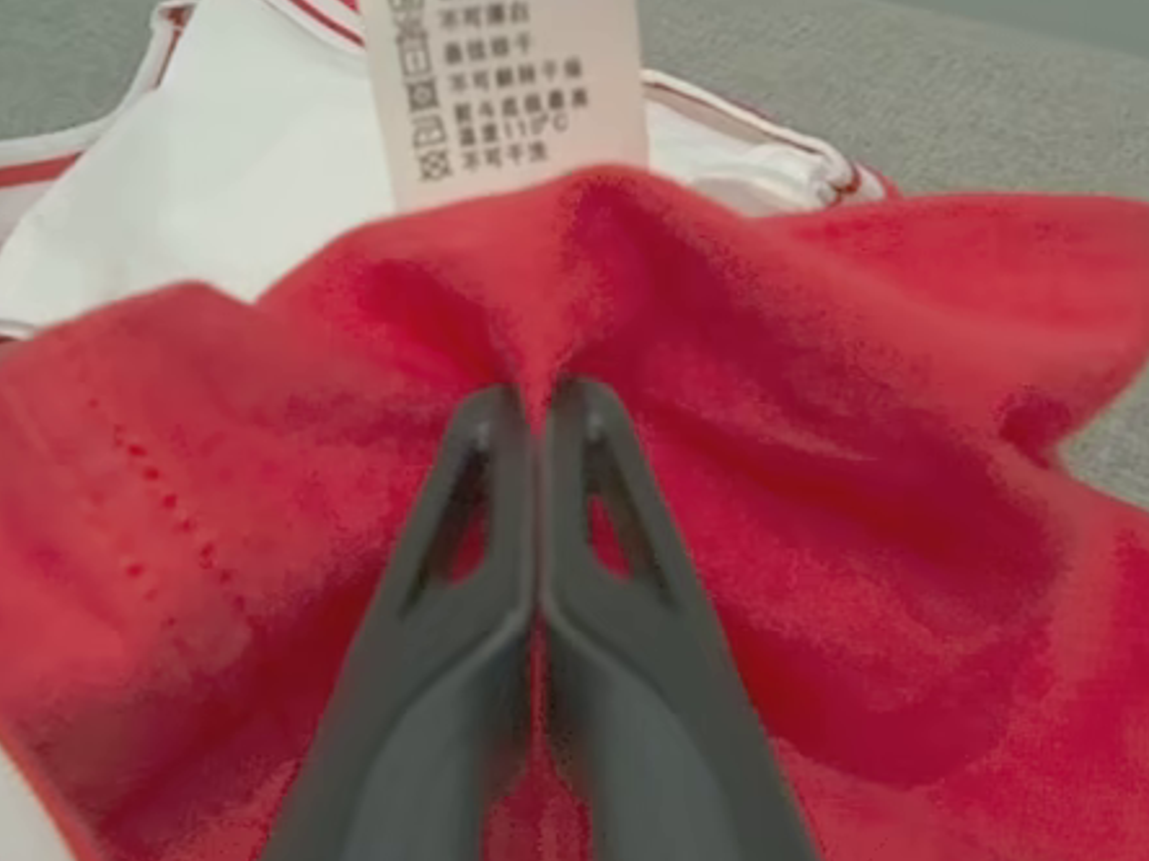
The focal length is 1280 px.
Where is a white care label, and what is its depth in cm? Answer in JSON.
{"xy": [498, 47], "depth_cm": 12.2}
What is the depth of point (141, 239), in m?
0.220
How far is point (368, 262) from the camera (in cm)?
11.3
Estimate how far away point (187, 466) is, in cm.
10.1
